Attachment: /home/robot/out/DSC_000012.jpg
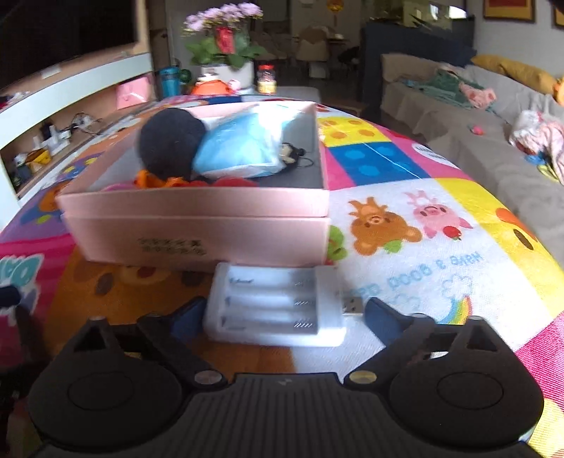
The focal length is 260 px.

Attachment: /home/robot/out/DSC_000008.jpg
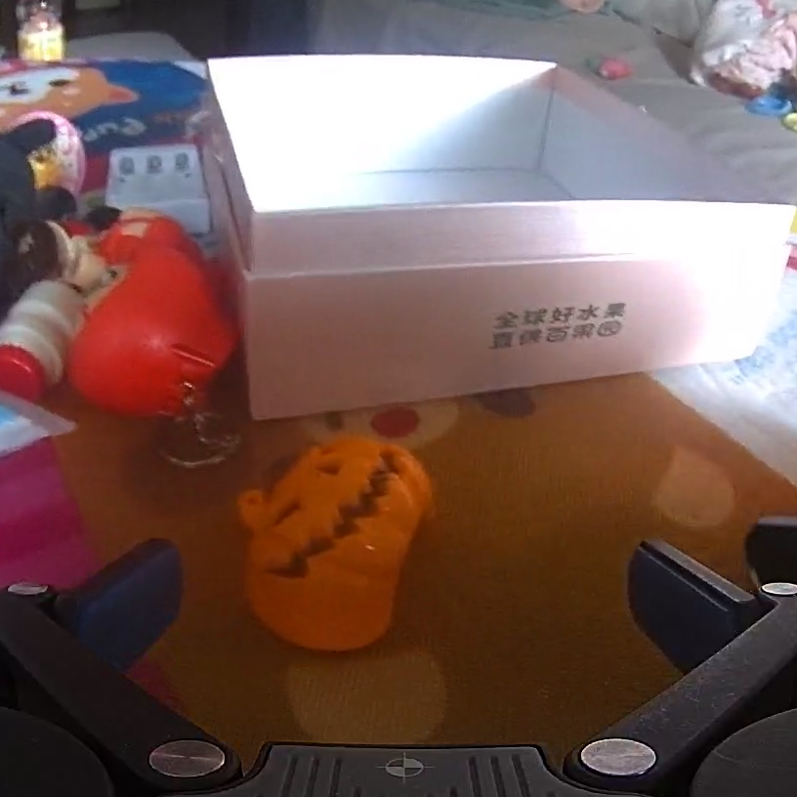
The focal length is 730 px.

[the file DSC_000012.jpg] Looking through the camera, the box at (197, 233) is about 15.4 cm away.
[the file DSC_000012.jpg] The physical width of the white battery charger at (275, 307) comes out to 6.5 cm.
